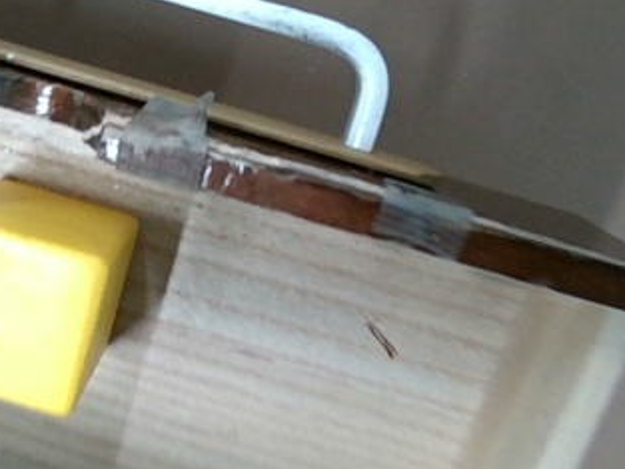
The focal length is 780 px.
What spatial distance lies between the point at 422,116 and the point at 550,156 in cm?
6.0

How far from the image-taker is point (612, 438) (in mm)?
408

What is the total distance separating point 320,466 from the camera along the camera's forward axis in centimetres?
27.4

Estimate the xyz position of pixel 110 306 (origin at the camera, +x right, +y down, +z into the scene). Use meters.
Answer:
(-0.061, 0.022, 0.228)

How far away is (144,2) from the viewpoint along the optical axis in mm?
339

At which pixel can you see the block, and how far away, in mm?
(22, 296), 200 mm

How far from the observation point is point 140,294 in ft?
0.830

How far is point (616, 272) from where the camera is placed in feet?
0.594

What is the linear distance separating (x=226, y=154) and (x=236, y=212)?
0.071m

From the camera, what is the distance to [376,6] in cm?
34.3

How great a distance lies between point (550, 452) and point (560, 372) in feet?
0.072

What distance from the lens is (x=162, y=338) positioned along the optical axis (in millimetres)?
258

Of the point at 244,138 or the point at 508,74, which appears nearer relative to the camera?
the point at 244,138

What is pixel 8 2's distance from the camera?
1.102 feet

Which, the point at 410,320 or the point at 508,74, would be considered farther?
the point at 508,74

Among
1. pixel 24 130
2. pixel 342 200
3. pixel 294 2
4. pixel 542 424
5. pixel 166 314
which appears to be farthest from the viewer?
pixel 294 2

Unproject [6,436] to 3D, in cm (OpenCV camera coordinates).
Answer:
(-11.0, 7.3, 26.6)

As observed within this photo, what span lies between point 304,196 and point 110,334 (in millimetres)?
112
